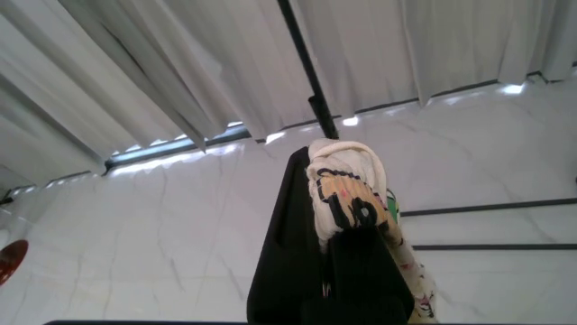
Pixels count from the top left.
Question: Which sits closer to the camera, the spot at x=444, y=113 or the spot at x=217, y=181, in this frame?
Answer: spot at x=444, y=113

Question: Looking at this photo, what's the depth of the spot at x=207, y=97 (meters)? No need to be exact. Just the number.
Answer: 1.7

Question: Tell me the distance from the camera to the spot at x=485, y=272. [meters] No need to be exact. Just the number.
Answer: 1.0

